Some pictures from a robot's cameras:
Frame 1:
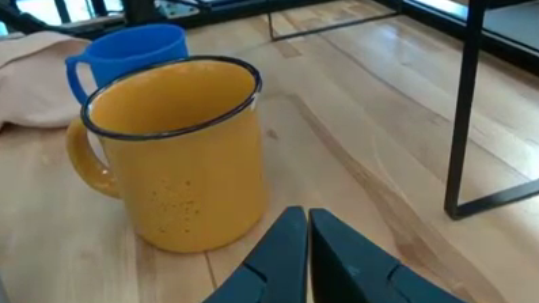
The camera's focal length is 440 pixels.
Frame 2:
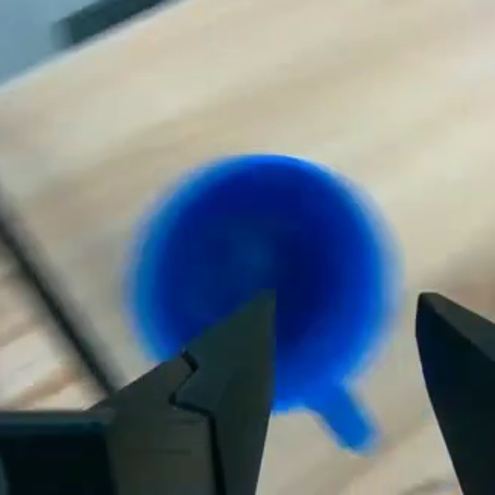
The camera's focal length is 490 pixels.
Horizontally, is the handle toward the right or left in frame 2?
right
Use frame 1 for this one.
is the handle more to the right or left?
left
